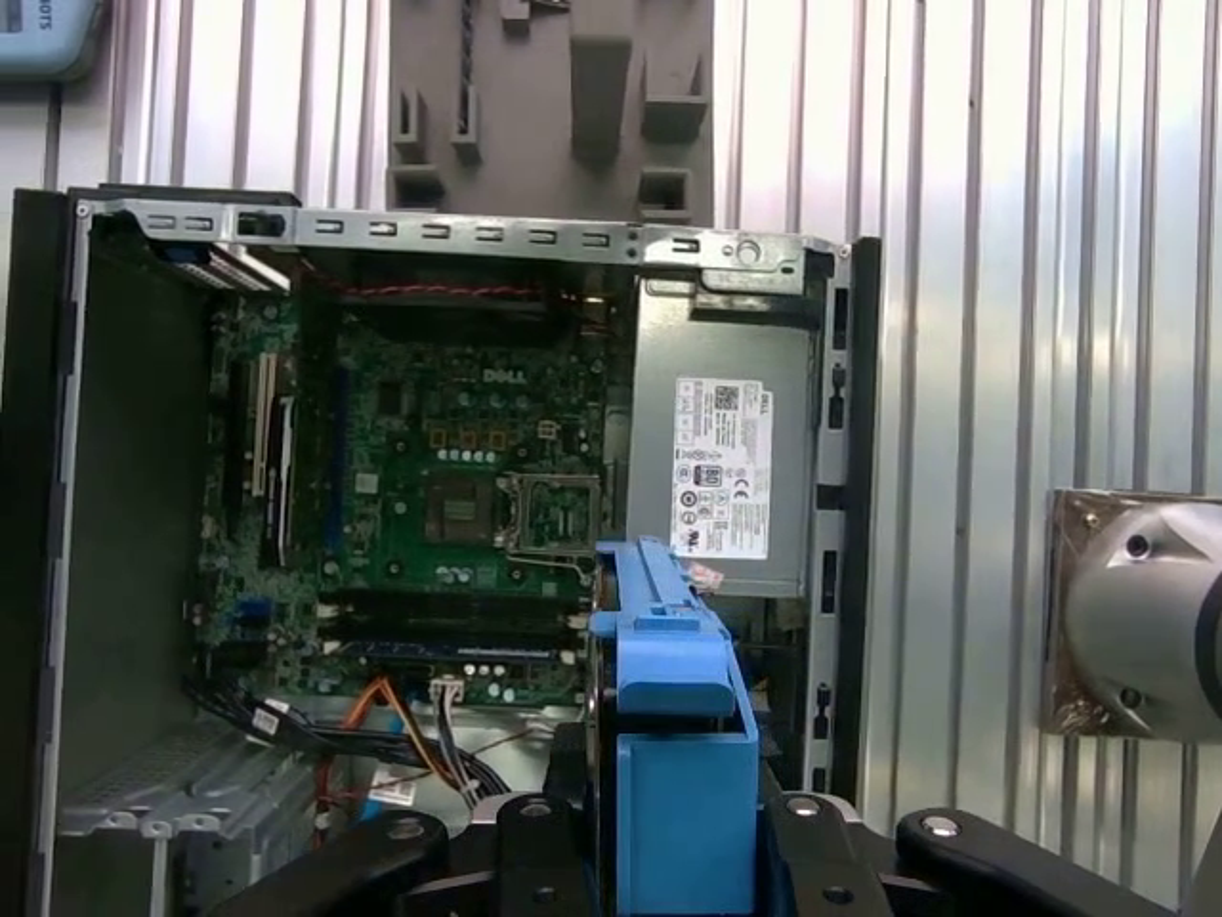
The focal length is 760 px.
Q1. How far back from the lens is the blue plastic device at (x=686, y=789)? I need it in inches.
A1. 4.4 inches

